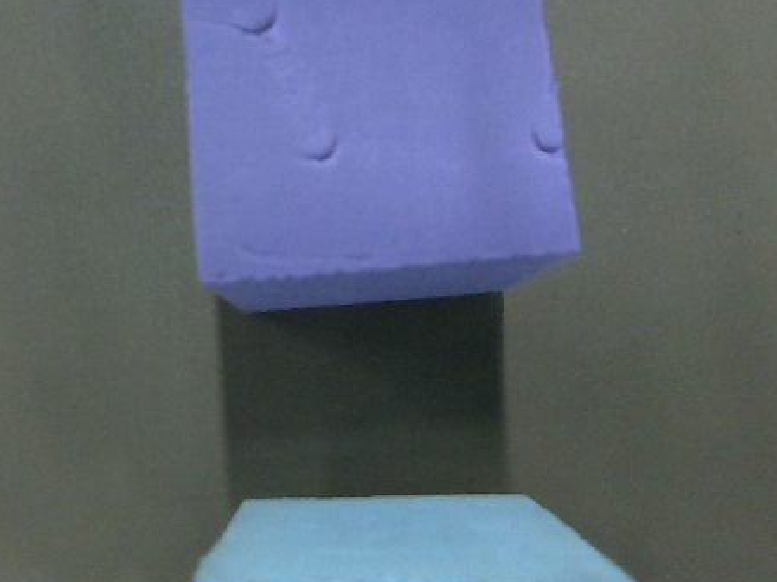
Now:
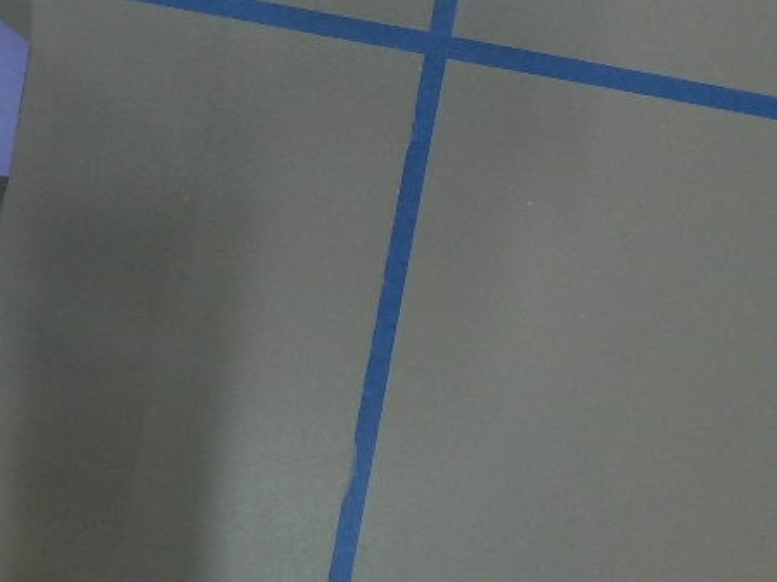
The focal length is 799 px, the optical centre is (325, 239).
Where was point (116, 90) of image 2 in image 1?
[641, 90]
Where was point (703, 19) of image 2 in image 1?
out of view
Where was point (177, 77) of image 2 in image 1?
[737, 41]
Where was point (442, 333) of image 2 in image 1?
out of view
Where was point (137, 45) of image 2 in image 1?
[651, 6]
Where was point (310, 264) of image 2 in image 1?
out of view
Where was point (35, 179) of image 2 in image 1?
[548, 282]
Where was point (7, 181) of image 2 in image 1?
[499, 298]
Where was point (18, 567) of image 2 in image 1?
out of view
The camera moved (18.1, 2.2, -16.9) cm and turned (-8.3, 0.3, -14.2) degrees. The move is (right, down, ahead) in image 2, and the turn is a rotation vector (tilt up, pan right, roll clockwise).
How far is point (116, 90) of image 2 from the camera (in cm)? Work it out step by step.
In image 1: (641, 90)
Lens distortion: small
With the camera's turn undone = (641, 90) rotated by (8.3, -0.3, 14.2) degrees = (688, 53)
Shift in x = 688 − 116 = 572 px
Pixels from centre = 688 − 325 = 363 px
Depth = (focal length × move right − pixels from centre × move ahead) / shift = (799 × 18.1 − 363 × (-16.9)) / 572 = (14461.9 − (-6134.7)) / 572 = 20596.6 / 572 = 36.0 cm
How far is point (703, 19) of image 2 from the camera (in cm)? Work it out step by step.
In image 1: out of view, so can't triangulate
Estimated depth ≈ 36.9 cm
